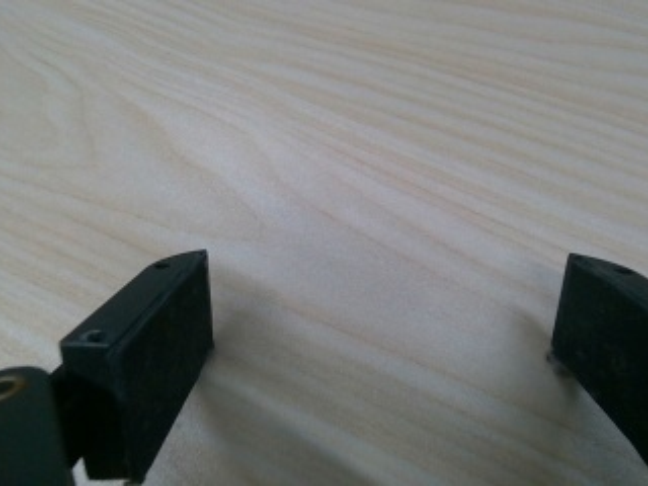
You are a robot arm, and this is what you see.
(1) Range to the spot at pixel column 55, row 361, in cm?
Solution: 10.1
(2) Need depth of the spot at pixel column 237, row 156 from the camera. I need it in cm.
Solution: 13.0
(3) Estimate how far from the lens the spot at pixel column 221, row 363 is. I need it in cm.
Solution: 10.0
